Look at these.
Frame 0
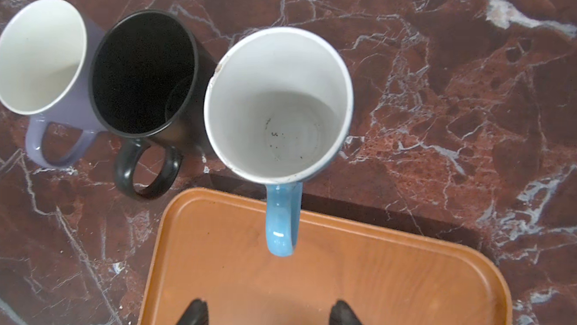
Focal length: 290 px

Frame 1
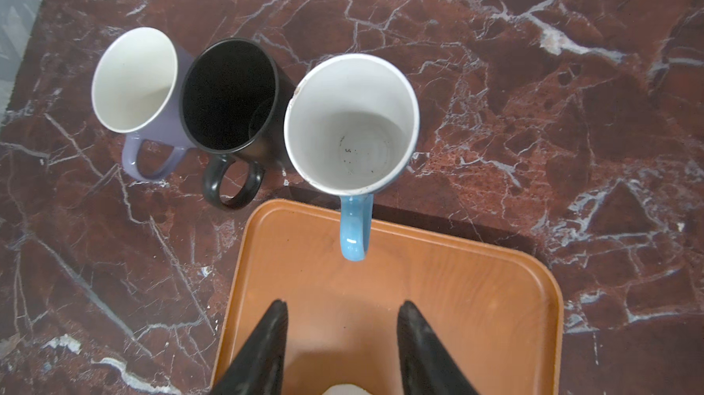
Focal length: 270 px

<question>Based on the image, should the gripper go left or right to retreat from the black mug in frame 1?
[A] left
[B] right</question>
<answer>B</answer>
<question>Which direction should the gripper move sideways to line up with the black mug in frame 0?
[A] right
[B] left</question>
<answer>B</answer>
